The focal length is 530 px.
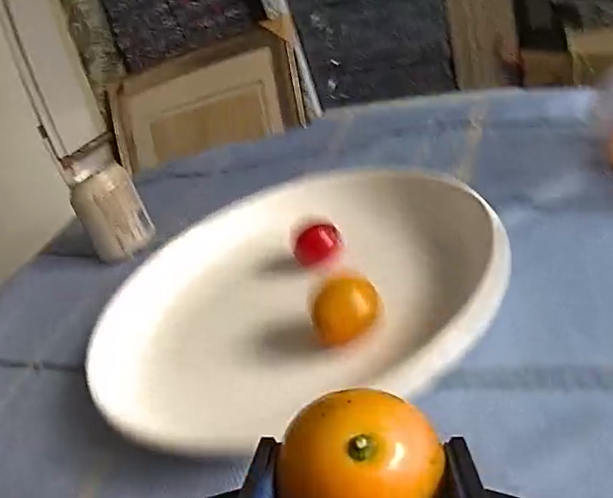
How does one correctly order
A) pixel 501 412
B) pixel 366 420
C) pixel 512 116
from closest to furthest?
pixel 366 420, pixel 501 412, pixel 512 116

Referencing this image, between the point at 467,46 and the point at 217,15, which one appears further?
the point at 217,15

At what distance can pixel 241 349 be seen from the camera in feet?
1.014

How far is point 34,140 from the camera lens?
4.698 feet

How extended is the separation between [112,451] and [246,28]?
1.351 m

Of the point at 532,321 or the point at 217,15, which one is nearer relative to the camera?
the point at 532,321

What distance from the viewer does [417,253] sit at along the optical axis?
1.093 ft

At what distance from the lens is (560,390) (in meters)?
0.214

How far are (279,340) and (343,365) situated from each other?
5.2 centimetres

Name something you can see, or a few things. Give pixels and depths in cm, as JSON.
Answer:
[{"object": "yellow-orange tomato", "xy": [358, 468], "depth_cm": 9.2}]

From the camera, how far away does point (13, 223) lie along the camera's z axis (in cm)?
137.1

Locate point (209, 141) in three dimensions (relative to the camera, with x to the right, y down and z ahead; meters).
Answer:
(-0.280, -0.312, 1.486)

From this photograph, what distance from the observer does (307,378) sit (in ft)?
0.883

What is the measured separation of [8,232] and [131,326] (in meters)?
1.260

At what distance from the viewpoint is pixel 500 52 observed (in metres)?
1.210

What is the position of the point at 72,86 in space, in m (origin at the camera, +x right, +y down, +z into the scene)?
(-0.753, -0.538, 1.531)

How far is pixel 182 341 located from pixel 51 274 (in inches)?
11.61

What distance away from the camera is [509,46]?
3.921 ft
